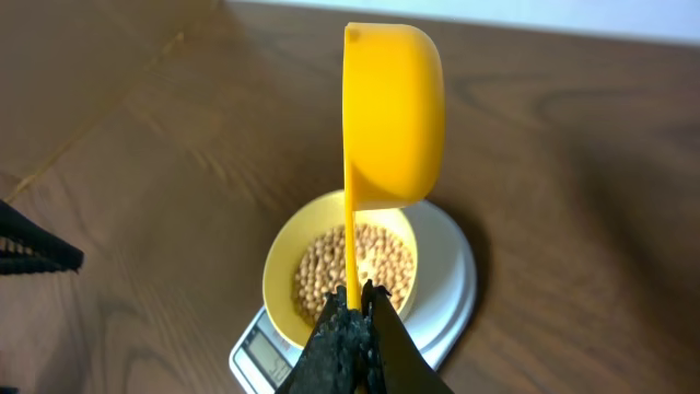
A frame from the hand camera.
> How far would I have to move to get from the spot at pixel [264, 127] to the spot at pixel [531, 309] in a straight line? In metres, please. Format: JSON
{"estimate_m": 0.401}
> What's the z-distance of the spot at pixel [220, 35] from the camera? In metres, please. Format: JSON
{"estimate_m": 0.743}
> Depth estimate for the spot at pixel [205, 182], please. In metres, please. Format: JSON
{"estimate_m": 0.499}
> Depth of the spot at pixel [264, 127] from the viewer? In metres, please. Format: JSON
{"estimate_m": 0.511}
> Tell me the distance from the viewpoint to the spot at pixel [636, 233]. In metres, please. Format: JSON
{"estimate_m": 0.260}
